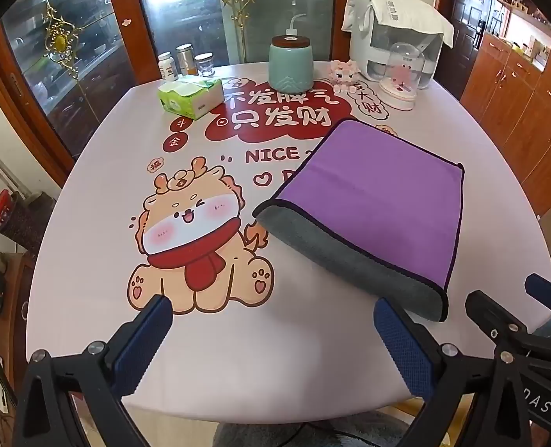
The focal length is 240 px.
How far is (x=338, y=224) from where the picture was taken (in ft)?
1.084

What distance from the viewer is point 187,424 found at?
239 millimetres

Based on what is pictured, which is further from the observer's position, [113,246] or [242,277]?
[113,246]

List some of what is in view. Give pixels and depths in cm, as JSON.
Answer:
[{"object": "cartoon dragon", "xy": [198, 238], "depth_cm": 33.1}]

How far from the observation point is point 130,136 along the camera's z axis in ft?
1.571

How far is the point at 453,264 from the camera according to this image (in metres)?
0.290

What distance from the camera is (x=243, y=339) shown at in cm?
26.0

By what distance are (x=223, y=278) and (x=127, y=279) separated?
153mm

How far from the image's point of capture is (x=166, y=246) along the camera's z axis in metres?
0.325

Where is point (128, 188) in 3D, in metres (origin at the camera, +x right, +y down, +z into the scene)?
(-0.278, -0.068, 0.390)

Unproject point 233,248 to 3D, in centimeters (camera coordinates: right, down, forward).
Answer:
(-5.7, 3.4, 32.2)

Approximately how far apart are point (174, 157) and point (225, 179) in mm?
129

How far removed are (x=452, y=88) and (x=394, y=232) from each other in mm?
3242

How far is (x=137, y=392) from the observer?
0.710 ft

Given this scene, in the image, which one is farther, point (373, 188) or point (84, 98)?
point (84, 98)

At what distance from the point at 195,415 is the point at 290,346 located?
0.150 metres

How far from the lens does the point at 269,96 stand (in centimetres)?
52.5

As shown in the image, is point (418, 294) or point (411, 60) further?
point (411, 60)
